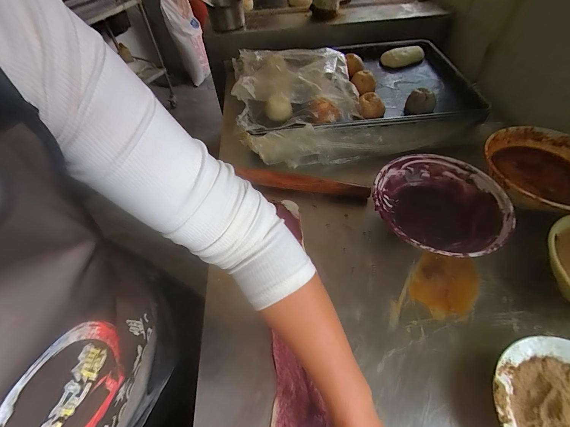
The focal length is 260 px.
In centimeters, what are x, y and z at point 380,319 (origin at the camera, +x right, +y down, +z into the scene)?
(15.2, 16.9, 42.4)

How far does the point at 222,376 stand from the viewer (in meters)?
0.42

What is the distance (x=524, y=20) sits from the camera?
2.119 ft

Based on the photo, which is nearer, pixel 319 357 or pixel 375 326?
pixel 319 357

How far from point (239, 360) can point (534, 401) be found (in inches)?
15.54

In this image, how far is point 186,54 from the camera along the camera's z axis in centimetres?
192.5

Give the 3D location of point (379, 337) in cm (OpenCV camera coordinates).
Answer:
(14.5, 19.1, 40.8)

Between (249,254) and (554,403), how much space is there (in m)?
0.42

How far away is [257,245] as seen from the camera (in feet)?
0.80

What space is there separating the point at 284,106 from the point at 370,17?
1.736 feet

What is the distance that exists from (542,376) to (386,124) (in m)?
0.51

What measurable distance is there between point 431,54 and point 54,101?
92.0 cm

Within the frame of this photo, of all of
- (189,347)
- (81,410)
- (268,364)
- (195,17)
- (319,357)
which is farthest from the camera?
(195,17)

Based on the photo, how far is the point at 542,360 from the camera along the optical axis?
349mm

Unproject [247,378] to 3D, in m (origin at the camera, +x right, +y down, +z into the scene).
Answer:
(-0.058, 0.257, 0.413)

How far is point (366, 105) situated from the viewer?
0.64m

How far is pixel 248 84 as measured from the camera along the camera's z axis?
2.193ft

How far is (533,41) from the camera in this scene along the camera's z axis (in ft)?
2.25

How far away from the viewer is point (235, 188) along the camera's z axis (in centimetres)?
24.9

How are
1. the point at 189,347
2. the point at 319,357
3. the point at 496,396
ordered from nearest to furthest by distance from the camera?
the point at 319,357 → the point at 496,396 → the point at 189,347

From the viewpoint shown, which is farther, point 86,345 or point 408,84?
point 408,84

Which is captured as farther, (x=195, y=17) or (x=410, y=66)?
(x=195, y=17)

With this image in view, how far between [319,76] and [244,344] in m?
0.61
